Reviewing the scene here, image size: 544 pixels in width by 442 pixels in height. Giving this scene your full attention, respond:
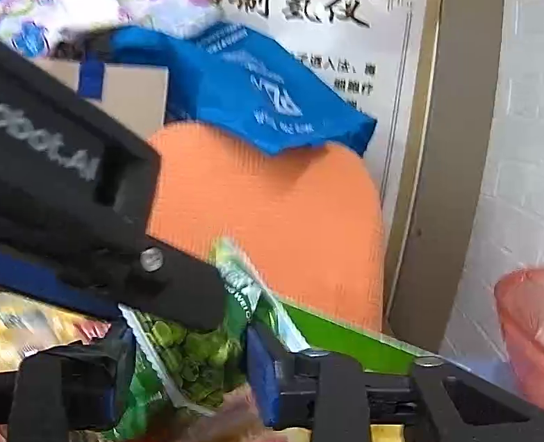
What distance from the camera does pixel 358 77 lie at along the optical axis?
0.927 meters

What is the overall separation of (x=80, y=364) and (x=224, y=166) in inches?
22.29

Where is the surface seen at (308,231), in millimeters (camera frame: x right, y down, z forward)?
(46, 12, 643)

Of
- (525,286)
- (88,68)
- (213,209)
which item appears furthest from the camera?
(88,68)

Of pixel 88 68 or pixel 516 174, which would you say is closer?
pixel 88 68

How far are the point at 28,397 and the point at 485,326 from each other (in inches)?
35.03

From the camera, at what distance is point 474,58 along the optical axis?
895mm

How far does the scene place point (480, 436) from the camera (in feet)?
0.217

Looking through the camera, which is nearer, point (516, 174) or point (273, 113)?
point (273, 113)

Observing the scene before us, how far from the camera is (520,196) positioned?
77.8cm

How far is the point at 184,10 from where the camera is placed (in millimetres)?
775

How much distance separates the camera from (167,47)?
2.264 ft

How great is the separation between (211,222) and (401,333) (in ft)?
1.926

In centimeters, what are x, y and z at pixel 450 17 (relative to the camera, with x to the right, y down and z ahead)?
(34.5, -37.3, 88.0)

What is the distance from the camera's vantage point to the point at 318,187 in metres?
0.655

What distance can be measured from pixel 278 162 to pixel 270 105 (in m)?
0.091

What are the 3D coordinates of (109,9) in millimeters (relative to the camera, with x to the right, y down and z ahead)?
(-245, -329, 729)

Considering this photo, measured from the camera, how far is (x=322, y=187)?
655 mm

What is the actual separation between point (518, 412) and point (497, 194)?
34.63 inches

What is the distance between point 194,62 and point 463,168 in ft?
1.858

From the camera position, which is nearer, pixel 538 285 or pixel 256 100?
pixel 538 285

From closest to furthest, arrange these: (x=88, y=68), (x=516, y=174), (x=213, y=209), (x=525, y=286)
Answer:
(x=525, y=286) < (x=213, y=209) < (x=88, y=68) < (x=516, y=174)

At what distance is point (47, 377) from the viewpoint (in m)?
0.080
